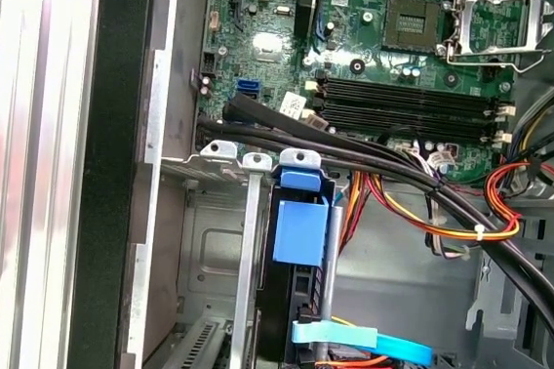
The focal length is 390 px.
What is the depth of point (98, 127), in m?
0.143
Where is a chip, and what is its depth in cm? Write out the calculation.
Pixel: (412, 21)
Opposite edges: (386, 22), (437, 26)
Size in pixels = √((437 - 386)² + (26 - 22)²) = 51 px
Actual size ≈ 4.0 cm
Depth = focal length × actual size / size in pixels = 390 × 4.0 / 51 = 30.6 cm
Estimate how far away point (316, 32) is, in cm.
28.6
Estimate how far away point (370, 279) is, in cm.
32.5
